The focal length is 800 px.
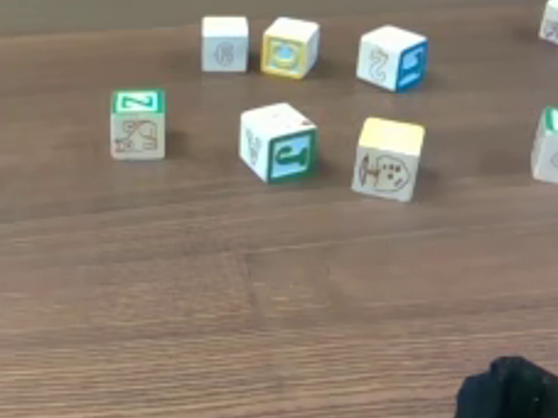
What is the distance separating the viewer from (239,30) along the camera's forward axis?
1.768 feet

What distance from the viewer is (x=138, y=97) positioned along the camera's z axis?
0.455m

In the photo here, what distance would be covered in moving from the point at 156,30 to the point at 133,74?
7.6cm

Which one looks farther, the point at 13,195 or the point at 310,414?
the point at 13,195

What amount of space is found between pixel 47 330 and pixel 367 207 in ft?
0.589

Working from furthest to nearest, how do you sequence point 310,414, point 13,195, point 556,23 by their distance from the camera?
point 556,23
point 13,195
point 310,414

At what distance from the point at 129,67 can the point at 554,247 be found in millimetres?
289

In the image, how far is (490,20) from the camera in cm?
64.8

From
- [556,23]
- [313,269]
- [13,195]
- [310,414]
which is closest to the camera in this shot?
[310,414]

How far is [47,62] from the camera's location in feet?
1.808

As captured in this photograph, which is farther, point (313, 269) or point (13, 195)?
point (13, 195)

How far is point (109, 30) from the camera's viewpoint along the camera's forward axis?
1.971ft

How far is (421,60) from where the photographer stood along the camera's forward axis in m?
0.545

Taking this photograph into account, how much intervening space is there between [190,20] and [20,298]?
13.06 inches

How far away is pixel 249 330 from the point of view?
354 mm

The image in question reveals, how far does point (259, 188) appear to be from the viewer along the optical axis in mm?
441

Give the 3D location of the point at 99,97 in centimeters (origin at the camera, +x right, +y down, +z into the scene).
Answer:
(-11.8, -7.3, 51.4)

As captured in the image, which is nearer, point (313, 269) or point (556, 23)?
point (313, 269)

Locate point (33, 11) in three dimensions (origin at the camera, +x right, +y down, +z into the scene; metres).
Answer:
(-0.187, -0.152, 0.583)

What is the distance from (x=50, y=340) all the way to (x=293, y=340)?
0.102m

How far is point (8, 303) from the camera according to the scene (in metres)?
0.349

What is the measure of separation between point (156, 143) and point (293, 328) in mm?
148

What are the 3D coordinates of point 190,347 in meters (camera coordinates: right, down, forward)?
(-0.038, 0.058, 0.342)
